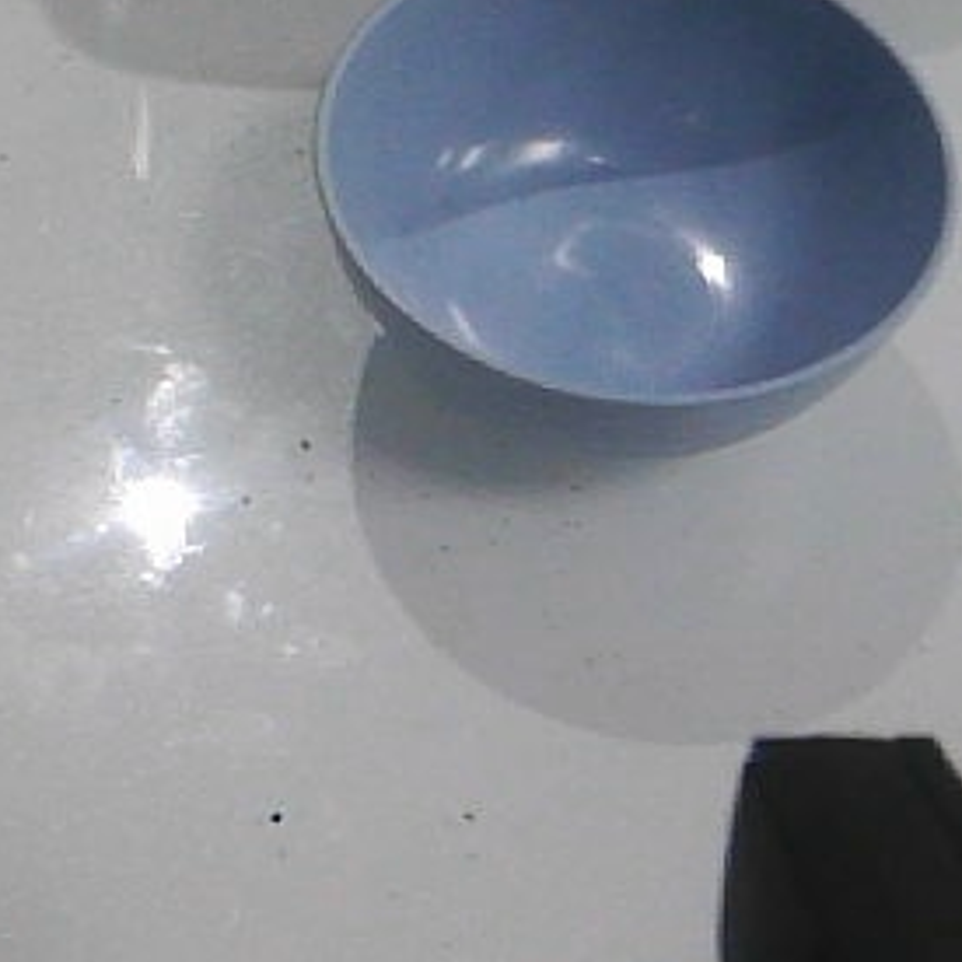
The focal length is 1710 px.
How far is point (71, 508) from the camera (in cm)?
37.9
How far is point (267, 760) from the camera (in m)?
0.348
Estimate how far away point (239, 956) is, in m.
0.325
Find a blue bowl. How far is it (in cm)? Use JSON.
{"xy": [620, 166], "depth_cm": 42.5}
